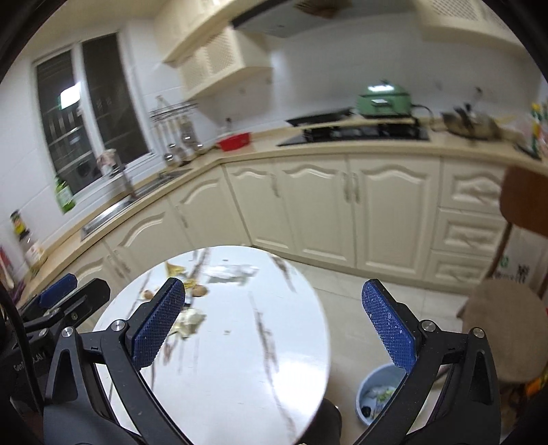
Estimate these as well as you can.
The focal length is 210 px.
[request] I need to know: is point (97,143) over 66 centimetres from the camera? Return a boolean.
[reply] True
